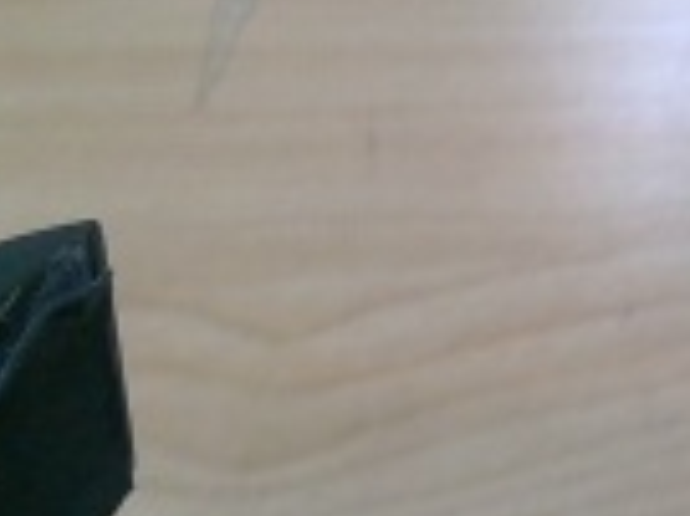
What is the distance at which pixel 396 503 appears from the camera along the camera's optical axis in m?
0.167

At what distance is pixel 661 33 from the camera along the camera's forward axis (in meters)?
0.241

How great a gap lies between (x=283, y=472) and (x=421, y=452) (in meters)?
0.021

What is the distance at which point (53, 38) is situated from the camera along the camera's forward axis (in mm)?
265

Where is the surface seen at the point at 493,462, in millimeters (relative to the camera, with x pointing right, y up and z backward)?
(23, -31, -169)

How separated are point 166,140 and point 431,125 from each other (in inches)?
2.10

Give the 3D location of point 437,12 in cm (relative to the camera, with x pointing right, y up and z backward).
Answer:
(2.2, 5.7, -25.7)

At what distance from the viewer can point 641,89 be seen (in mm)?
228

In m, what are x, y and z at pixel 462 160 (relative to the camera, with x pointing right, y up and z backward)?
(0.024, 0.019, -0.218)

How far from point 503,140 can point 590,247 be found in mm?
35

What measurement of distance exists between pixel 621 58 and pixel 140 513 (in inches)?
5.38

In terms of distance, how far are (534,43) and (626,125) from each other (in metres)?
0.034

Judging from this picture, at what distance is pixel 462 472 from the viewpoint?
169mm

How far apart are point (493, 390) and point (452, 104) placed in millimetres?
75

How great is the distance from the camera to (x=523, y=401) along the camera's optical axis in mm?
177

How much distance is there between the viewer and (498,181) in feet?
0.699

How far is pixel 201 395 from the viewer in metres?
0.186

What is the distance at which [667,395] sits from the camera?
17.3cm
